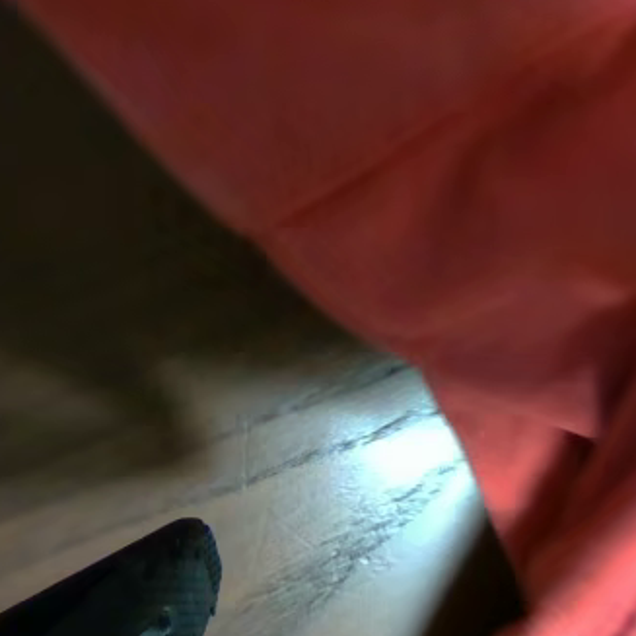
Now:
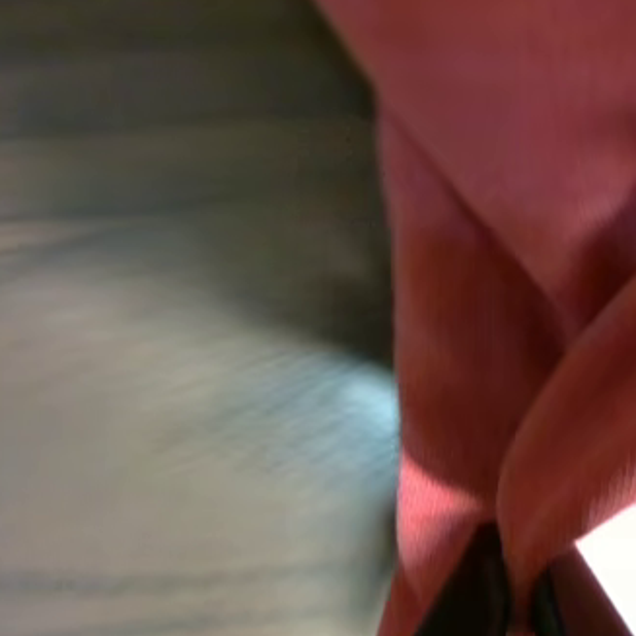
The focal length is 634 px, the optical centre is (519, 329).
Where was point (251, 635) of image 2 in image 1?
out of view
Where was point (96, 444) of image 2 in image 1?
out of view
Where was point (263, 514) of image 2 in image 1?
out of view
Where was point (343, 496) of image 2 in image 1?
out of view
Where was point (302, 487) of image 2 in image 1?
out of view
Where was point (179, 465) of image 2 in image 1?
out of view
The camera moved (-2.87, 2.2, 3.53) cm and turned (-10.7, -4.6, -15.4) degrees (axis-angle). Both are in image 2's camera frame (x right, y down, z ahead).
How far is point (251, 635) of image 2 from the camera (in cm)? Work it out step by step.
Same point in image 1: out of view, so can't triangulate
Estimated depth ≈ 13.4 cm
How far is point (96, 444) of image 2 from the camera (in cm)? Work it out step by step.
Same point in image 1: out of view, so can't triangulate
Estimated depth ≈ 10.5 cm
